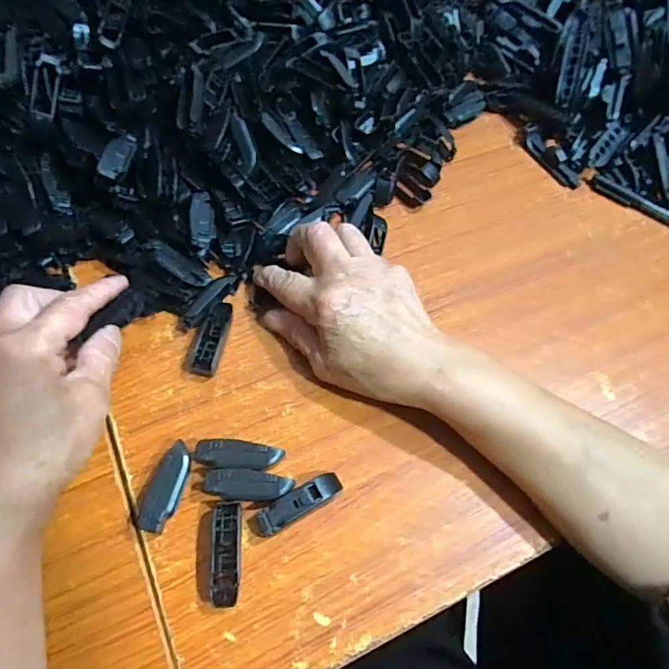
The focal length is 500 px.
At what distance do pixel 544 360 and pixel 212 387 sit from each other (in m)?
0.247

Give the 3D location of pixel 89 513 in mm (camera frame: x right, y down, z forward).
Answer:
(-152, 111, 311)

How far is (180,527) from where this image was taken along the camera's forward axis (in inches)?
12.15

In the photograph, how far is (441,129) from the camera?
0.471m

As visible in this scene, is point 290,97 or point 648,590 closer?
point 648,590

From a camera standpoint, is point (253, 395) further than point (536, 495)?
Yes

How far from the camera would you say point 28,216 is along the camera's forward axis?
1.161 ft

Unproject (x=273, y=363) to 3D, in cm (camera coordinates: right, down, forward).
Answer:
(-4.4, 2.1, 36.4)

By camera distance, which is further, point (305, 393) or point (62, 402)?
point (305, 393)

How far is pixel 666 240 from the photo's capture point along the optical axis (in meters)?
0.435

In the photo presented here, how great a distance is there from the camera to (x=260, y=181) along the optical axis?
39.8 centimetres

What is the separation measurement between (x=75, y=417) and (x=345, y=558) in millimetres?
177

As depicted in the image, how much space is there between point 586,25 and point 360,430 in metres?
0.432

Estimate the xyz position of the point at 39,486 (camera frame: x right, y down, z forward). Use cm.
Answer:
(-14.9, 7.6, 25.2)

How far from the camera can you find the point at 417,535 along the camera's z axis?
315mm

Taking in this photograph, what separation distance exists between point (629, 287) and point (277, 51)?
347 millimetres

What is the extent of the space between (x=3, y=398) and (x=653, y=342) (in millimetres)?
438

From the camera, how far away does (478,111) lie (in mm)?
492

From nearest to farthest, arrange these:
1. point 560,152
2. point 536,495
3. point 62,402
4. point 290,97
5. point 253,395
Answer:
point 62,402, point 536,495, point 253,395, point 290,97, point 560,152

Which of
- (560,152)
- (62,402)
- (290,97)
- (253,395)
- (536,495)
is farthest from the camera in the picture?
(560,152)

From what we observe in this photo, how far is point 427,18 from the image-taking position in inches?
19.23

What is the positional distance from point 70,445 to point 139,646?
12.3cm

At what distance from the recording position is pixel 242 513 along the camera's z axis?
313 mm
